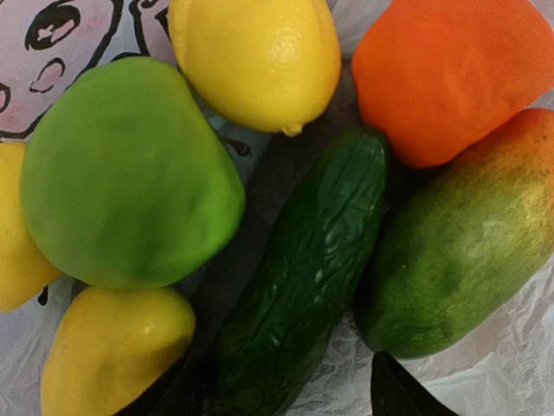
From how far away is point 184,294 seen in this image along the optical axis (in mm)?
120

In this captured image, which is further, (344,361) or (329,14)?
(344,361)

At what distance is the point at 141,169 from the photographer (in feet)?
0.207

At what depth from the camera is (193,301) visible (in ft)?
0.398

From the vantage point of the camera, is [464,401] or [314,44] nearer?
[314,44]

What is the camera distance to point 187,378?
0.251 ft

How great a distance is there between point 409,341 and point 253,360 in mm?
51

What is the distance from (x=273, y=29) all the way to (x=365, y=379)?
0.146m

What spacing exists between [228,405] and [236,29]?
0.118 metres

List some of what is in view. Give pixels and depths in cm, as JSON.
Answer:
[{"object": "green mango", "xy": [468, 251], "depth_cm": 7.5}, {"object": "yellow lemon", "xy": [255, 56], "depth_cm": 7.6}, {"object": "dark green cucumber", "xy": [303, 276], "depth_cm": 8.1}]

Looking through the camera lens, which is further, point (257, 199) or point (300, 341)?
point (257, 199)

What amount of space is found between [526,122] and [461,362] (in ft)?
0.382

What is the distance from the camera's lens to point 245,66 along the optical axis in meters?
0.078

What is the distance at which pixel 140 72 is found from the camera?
6.6cm

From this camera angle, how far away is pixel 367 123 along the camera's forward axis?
95mm

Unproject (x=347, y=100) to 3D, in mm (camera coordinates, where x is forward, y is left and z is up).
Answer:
(119, -28, 51)

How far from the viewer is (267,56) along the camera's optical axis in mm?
77

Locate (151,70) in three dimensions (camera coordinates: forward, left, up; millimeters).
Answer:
(68, 37, 41)
